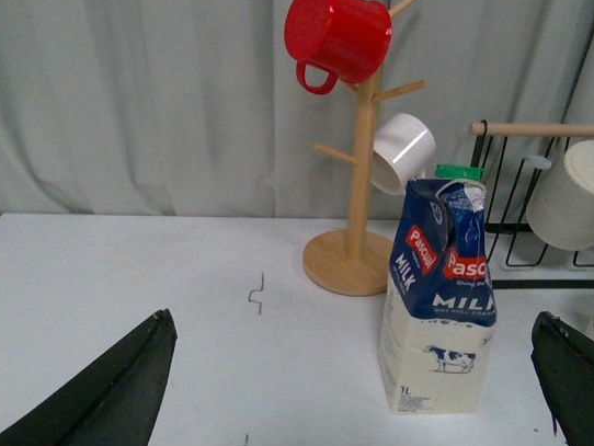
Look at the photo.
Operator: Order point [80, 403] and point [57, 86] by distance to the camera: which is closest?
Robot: point [80, 403]
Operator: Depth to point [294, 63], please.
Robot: 48.1cm
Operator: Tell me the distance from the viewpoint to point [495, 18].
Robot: 46.7cm
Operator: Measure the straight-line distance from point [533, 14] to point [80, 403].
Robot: 55.5cm
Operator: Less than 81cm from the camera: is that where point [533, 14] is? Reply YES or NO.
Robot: YES
